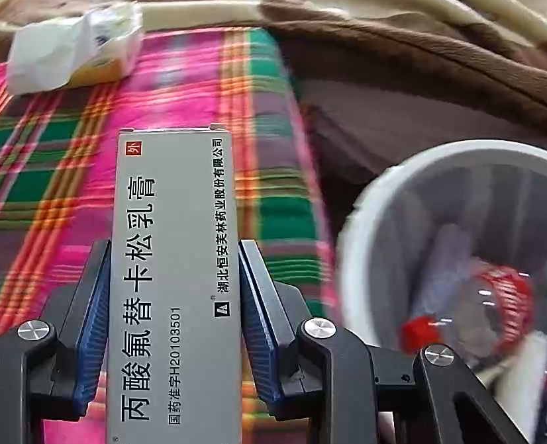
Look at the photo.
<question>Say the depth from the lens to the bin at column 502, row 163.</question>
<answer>Approx. 28.2 cm</answer>
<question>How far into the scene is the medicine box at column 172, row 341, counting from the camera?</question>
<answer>Approx. 9.7 cm</answer>
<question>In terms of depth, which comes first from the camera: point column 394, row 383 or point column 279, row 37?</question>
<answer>Point column 394, row 383</answer>
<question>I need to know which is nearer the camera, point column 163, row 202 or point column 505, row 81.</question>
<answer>Point column 163, row 202</answer>
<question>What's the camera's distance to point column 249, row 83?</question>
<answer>Approx. 35.1 cm</answer>
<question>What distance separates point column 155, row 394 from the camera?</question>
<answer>Approx. 9.2 cm</answer>
